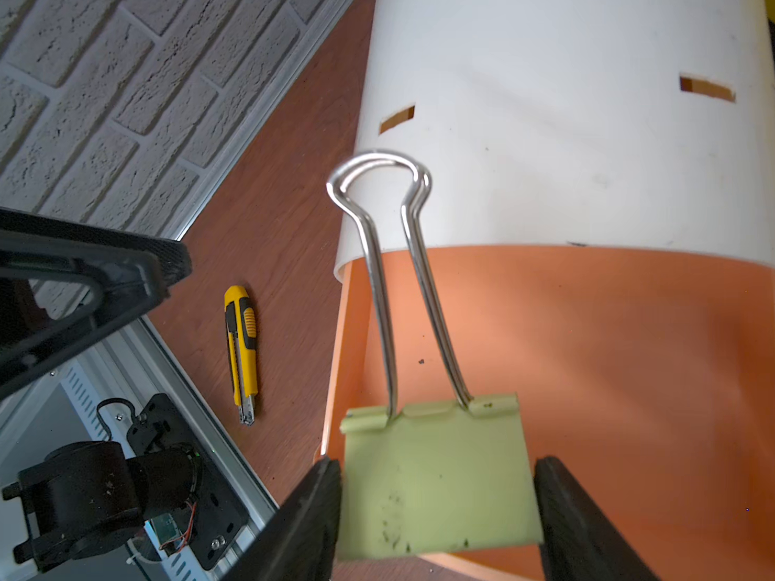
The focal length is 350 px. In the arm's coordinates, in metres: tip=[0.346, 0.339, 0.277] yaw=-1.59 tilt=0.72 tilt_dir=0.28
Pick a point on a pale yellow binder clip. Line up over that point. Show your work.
Pale yellow binder clip: pixel (435, 482)
Going straight down, the gripper lands at: (442, 481)
Offset right in the picture: about 0.001 m
Offset up in the picture: about 0.003 m
Picture right, in the arm's axes = (cos(yaw), sin(yaw)) = (cos(-1.59), sin(-1.59)) = (-0.019, -1.000)
Picture up, in the arm's axes = (-sin(yaw), cos(yaw)) = (1.000, -0.019)
Move = offset right * picture right + offset up * picture up = 0.001 * (-0.019, -1.000) + 0.003 * (1.000, -0.019) = (0.003, -0.001) m
Goal = tip + move = (0.346, 0.339) + (0.003, -0.001) = (0.349, 0.338) m
Length of the move = sqrt(0.003^2 + (-0.001)^2) = 0.003 m
Lined up before the move (within 0.02 m)? 0.003 < 0.02, so yes
